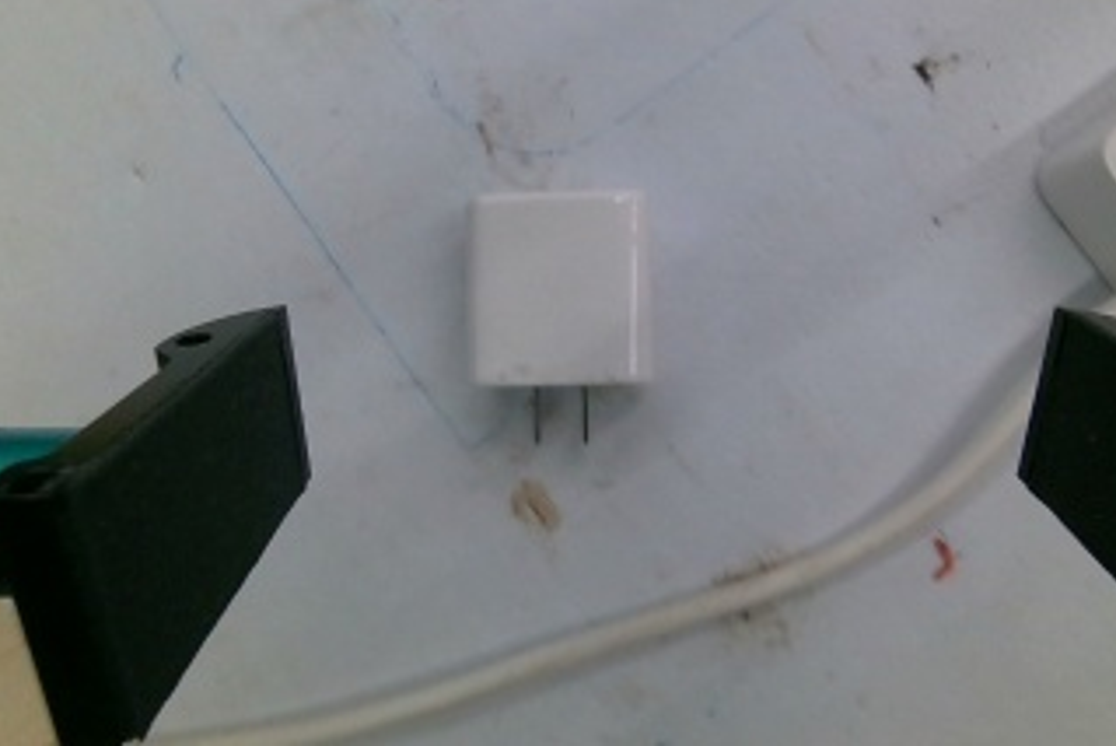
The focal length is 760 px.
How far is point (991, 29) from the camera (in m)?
0.215
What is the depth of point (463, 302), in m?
0.217
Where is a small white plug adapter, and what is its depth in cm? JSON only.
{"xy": [558, 288], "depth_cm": 18.9}
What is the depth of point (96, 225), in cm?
22.3
